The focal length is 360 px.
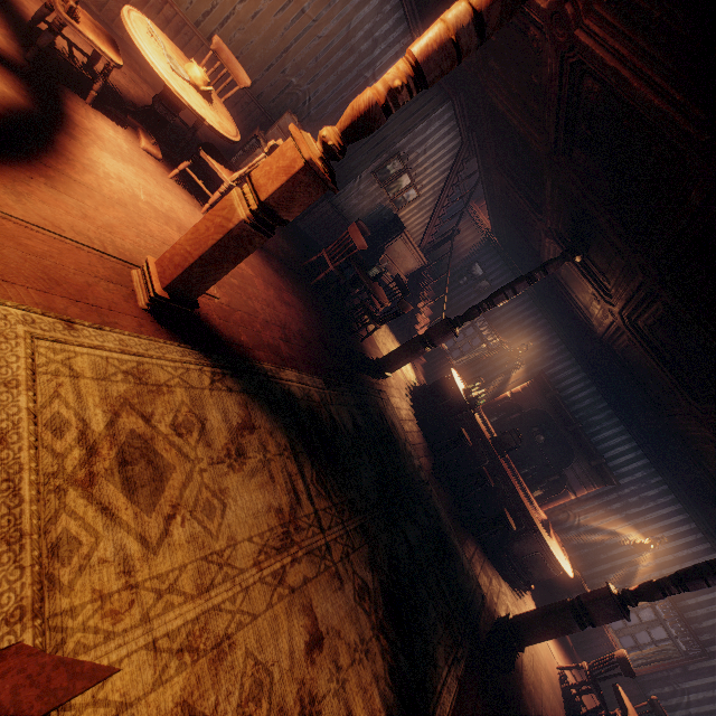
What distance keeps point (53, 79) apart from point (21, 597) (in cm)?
416

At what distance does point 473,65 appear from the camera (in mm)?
5406

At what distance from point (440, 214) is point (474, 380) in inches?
182

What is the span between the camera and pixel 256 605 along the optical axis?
2.13 meters

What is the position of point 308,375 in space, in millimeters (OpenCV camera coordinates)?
(-602, 210, 4328)

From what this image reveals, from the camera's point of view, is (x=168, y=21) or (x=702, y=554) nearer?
(x=168, y=21)

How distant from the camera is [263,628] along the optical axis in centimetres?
209

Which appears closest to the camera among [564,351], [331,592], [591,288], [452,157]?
[331,592]

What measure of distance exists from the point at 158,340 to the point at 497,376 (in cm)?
970

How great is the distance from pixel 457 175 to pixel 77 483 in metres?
8.93

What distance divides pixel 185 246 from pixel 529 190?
19.7 feet

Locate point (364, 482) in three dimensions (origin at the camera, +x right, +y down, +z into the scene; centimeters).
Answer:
(7, 141, 404)

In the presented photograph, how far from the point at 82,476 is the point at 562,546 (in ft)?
33.7

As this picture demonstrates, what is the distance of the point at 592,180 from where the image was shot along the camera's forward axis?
13.9 ft

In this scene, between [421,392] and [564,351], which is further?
[564,351]

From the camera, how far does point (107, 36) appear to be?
3.40 metres

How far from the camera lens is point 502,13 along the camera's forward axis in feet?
6.41

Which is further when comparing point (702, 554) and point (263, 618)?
point (702, 554)

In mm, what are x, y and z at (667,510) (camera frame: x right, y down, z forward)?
(7264, 3586, 8406)

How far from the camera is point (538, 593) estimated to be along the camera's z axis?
8.10 meters

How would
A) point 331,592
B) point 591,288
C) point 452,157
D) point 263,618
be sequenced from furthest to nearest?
point 452,157 > point 591,288 > point 331,592 > point 263,618

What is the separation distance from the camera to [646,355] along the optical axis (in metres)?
5.76

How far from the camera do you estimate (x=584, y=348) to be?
9.05m
